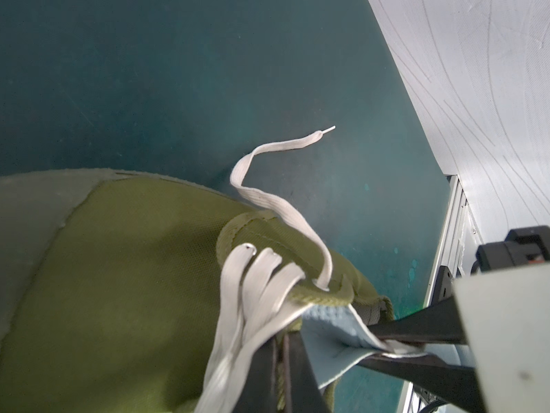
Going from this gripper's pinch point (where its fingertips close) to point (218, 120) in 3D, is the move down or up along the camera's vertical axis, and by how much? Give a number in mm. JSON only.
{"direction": "up", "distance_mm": 108}

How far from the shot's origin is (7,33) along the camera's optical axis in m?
0.110

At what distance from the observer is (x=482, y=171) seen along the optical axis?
460mm

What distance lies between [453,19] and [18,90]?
0.486 meters

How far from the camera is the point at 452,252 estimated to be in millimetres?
448

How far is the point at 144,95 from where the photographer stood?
0.470ft

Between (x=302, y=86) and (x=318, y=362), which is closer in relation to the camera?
(x=318, y=362)

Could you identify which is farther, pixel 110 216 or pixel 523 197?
pixel 523 197

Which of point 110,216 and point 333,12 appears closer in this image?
point 110,216

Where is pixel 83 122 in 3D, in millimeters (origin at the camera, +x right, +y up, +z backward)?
(-104, 43, -125)

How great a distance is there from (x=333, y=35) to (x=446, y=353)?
0.299 metres

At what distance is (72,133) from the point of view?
122 mm

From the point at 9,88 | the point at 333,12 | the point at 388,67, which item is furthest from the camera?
the point at 388,67

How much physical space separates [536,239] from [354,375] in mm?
207

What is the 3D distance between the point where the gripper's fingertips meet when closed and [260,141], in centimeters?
13.9

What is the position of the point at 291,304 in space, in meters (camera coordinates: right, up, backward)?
(0.006, -0.034, -0.088)

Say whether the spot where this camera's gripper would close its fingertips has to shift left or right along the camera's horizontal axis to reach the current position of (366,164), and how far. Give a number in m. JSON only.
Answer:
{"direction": "right", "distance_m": 0.115}

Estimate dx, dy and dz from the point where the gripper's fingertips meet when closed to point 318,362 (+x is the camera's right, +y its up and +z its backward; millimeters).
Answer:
(21, -26, -23)

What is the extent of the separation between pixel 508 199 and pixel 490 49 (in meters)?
0.296

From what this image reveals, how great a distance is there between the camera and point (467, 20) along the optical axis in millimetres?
321

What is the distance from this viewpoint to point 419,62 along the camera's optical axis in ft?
1.267

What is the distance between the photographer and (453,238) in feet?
1.496

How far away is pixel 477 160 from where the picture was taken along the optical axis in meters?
0.451

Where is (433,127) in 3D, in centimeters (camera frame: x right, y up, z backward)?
(31.7, 14.7, -45.2)

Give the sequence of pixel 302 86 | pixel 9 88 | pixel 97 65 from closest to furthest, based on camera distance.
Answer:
1. pixel 9 88
2. pixel 97 65
3. pixel 302 86

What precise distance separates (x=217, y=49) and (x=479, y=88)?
0.430 m

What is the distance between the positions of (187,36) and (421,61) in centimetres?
40.0
